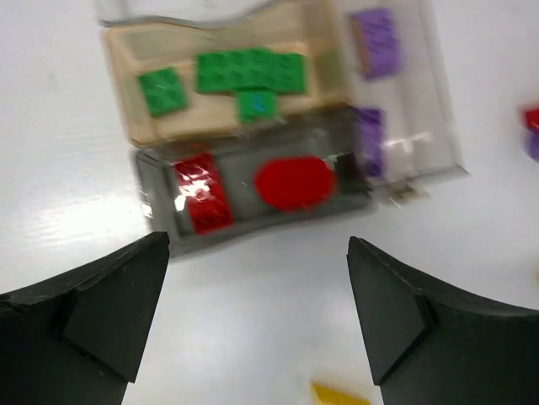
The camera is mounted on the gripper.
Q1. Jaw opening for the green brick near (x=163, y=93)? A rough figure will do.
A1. 3 cm

